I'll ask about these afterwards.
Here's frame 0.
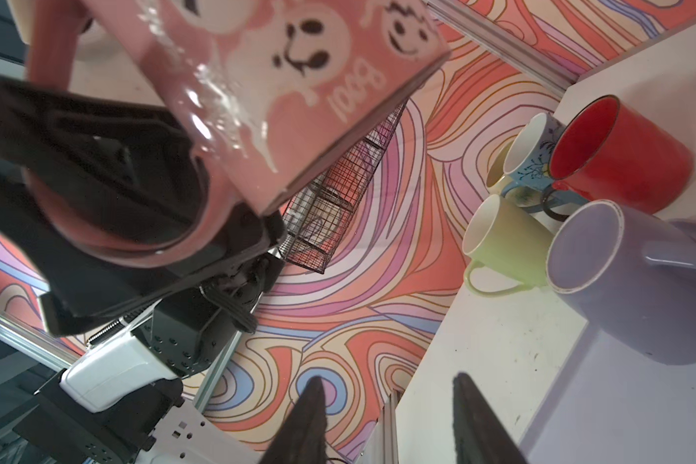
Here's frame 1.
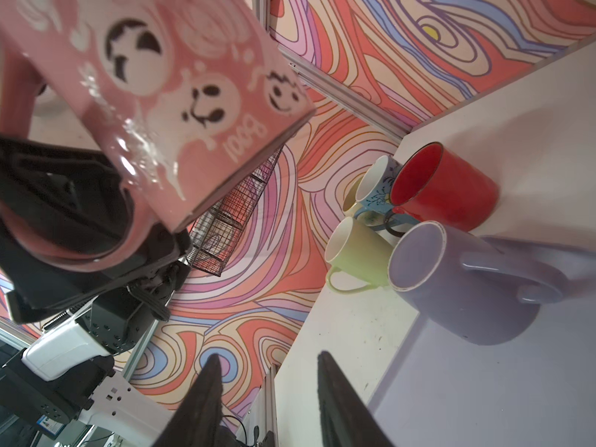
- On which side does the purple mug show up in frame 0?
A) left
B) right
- B)
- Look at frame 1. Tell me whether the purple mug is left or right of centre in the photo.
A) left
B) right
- B)
